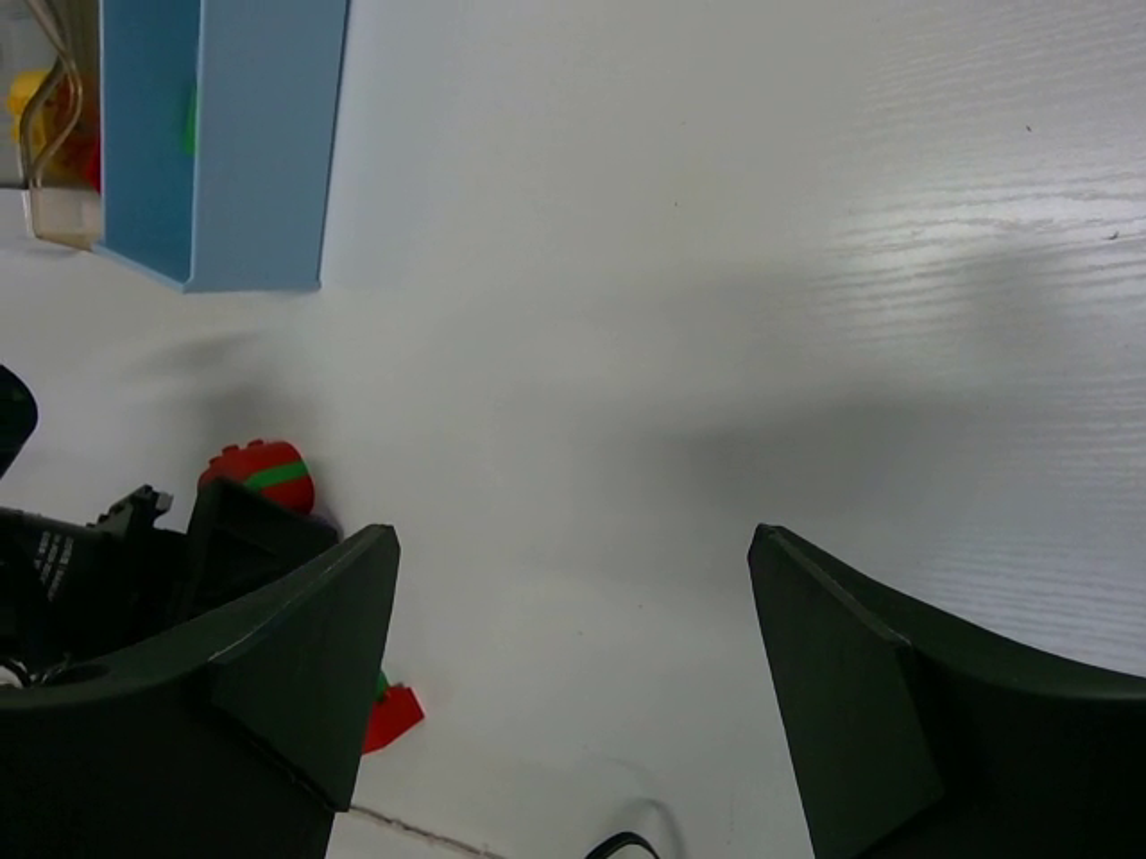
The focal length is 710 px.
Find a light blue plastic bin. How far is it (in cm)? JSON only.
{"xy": [221, 219], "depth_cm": 30.9}
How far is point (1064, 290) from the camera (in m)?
0.21
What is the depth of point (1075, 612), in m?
0.23
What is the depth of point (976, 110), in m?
0.21
